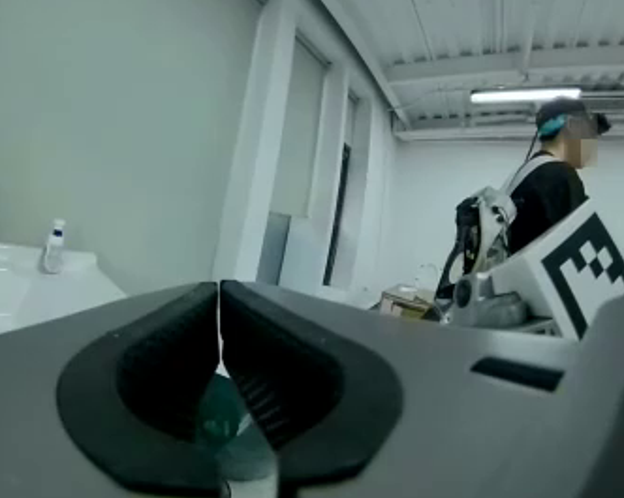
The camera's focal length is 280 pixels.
the point at (262, 264) depth value: 7ft
sensor-to-point at (57, 77) distance: 2ft
the point at (421, 218) camera range: 13ft
camera proximity the point at (399, 46) vs the point at (4, 96): the point at (4, 96)
measured depth of the point at (352, 49): 7ft
depth to the point at (187, 183): 4ft
range the point at (187, 183) to the point at (399, 46): 8ft
